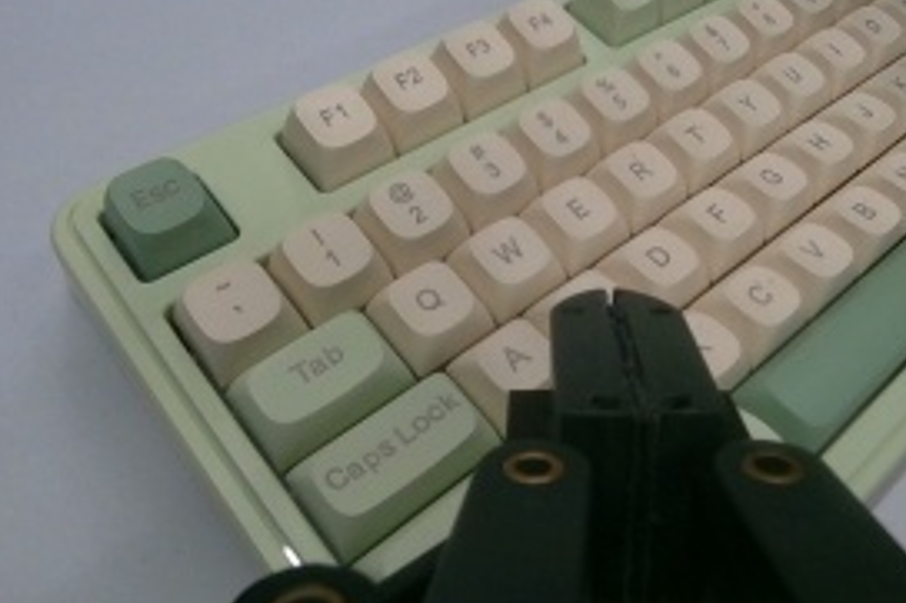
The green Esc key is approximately 0.019 m in width.
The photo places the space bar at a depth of 0.136 m.
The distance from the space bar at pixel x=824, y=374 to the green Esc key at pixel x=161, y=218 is 0.126 m.
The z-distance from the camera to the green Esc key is 0.131 m.
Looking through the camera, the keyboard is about 0.173 m away.
